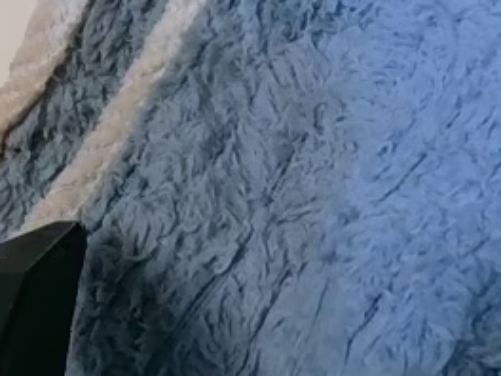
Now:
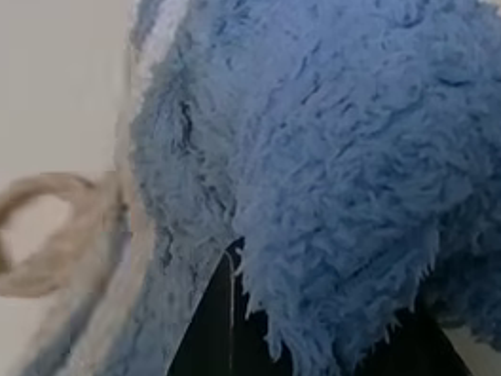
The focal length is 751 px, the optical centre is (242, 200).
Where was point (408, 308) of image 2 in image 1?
on the gripper
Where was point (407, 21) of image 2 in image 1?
moved
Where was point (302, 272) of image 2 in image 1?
moved
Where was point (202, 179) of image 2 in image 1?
moved
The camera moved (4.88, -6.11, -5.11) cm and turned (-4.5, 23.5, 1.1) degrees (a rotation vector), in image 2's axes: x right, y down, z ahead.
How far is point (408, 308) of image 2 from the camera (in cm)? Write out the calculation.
Match in image 1: it moves with the camera, so can't triangulate
Depth by eye ≈ 9.2 cm
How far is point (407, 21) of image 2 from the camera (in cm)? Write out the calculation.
Match in image 1: it moved, so can't triangulate
Depth by eye ≈ 9.4 cm
